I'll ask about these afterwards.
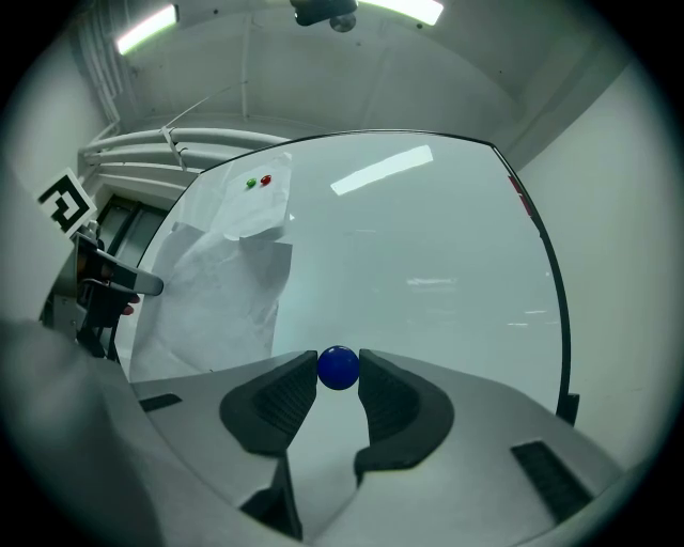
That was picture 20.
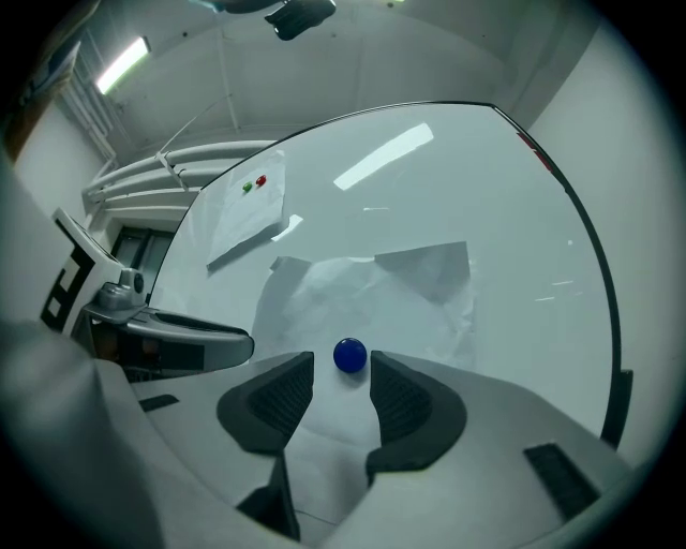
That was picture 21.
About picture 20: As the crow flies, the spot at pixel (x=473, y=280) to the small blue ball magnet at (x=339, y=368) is 18 cm.
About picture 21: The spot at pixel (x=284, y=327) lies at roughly 16 cm from the camera.
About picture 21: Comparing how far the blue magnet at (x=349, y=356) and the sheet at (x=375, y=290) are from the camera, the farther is the sheet.
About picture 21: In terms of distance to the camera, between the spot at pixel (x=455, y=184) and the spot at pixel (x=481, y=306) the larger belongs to the spot at pixel (x=455, y=184).
